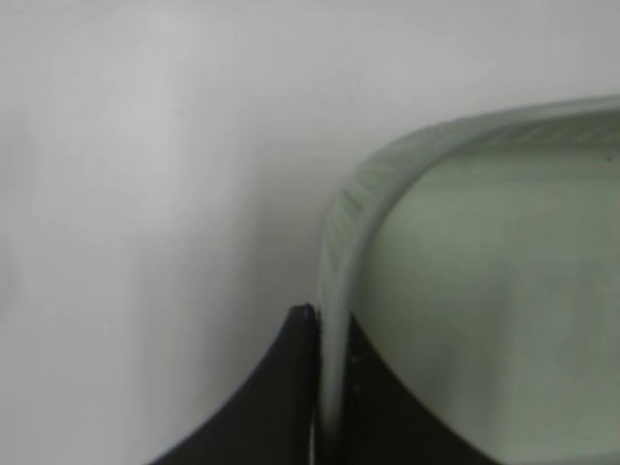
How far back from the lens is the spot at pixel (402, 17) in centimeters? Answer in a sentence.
I'd estimate 21.3 centimetres.
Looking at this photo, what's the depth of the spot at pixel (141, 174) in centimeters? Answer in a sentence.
It's roughly 20.3 centimetres from the lens.
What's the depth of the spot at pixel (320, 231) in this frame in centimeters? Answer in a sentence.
The spot at pixel (320, 231) sits about 22.0 centimetres away.
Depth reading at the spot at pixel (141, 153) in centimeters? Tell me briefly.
Looks like 20.2 centimetres.
